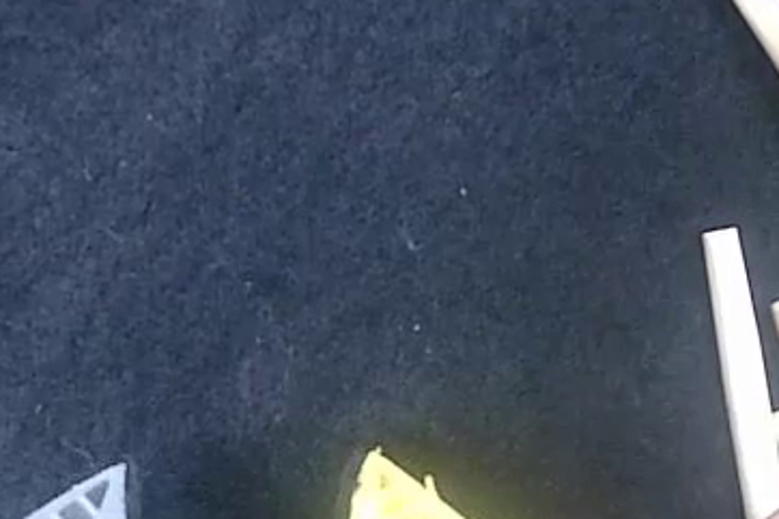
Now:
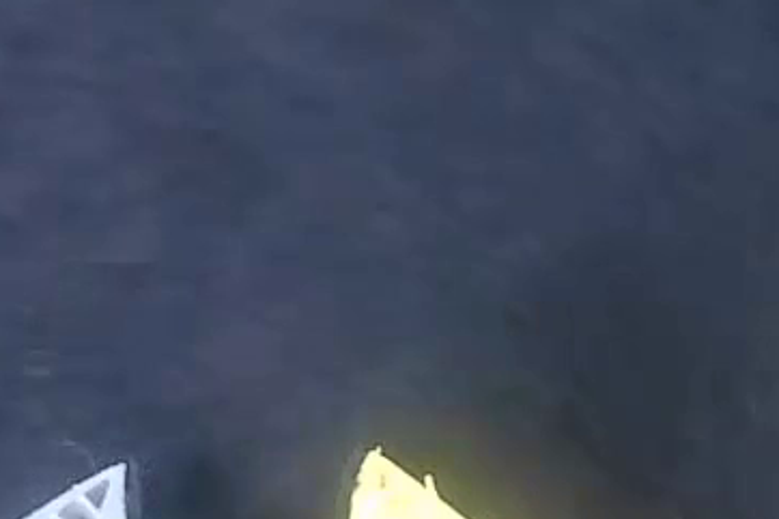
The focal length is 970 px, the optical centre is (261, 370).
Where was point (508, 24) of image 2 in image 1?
out of view
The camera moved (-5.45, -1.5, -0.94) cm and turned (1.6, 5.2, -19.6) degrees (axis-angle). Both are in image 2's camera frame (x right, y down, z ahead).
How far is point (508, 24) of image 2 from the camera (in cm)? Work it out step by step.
In image 1: out of view, so can't triangulate
Depth by eye ≈ 14.7 cm
